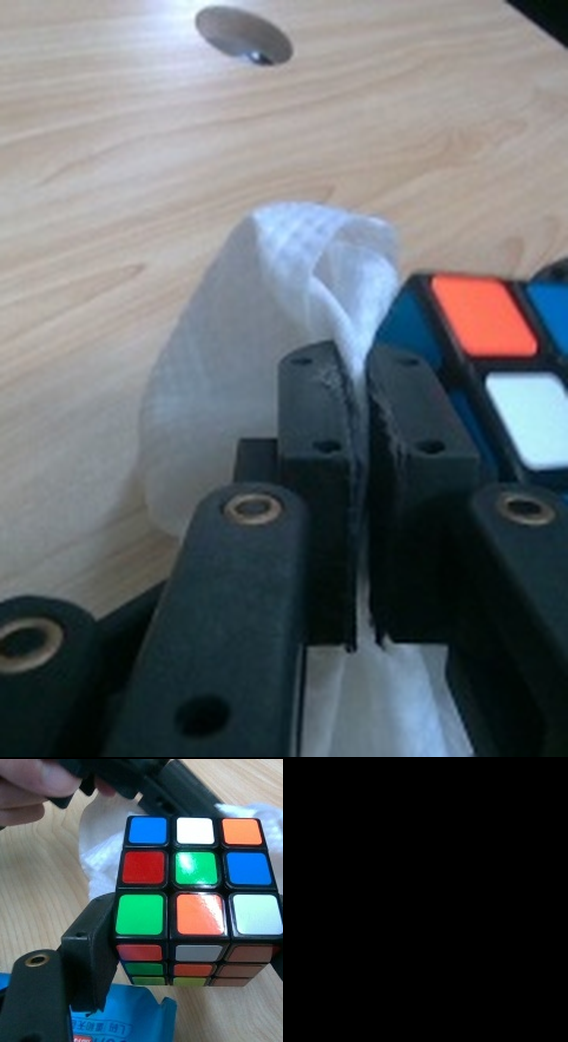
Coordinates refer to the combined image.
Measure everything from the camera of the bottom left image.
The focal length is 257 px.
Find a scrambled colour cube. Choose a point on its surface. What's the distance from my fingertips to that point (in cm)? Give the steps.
Where the fingertips would meet: at (187, 915), depth ≈ 11.2 cm
Scrambled colour cube: at (198, 895), depth ≈ 7.6 cm
Ahead = object depth − fingertip depth = 7.6 − 11.2 = -3.6 cm
Right of the fingertips ≈ 0.1 cm
Down from the fingertips ≈ -0.8 cm
Total distance = √(ahead² + right² + down²) = √((-3.6)² + 0.1² + (-0.8)²) = 3.7 cm
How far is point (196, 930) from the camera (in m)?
0.071
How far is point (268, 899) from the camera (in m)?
0.075
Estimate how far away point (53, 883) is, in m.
0.218
